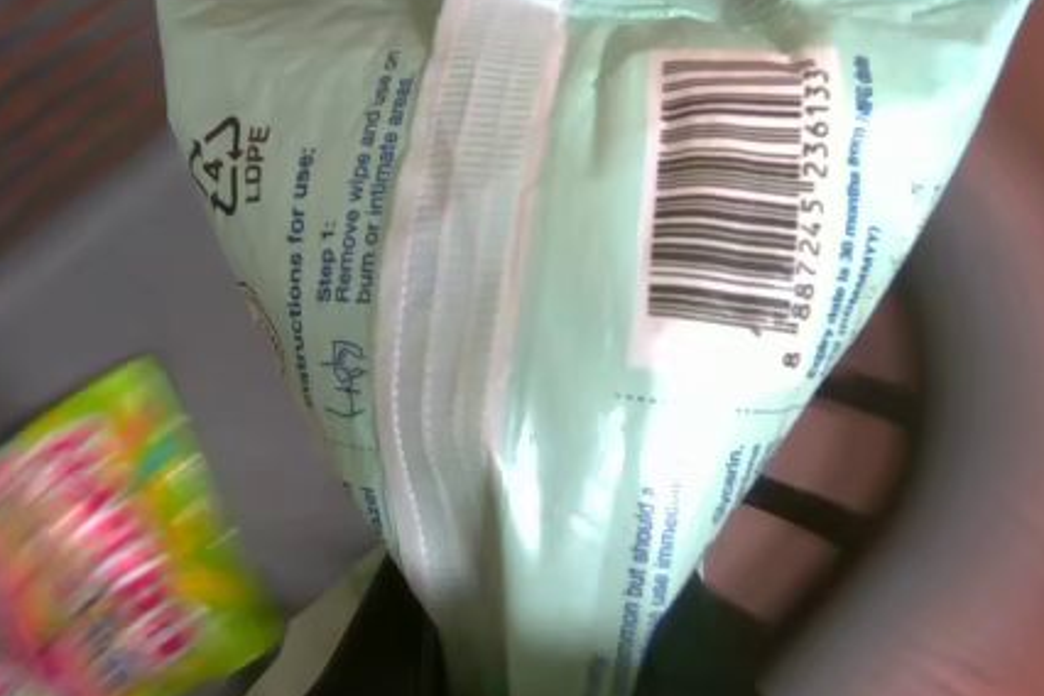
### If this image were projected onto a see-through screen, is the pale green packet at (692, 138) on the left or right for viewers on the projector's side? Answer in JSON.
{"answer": "right"}

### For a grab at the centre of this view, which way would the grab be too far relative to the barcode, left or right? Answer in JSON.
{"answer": "left"}

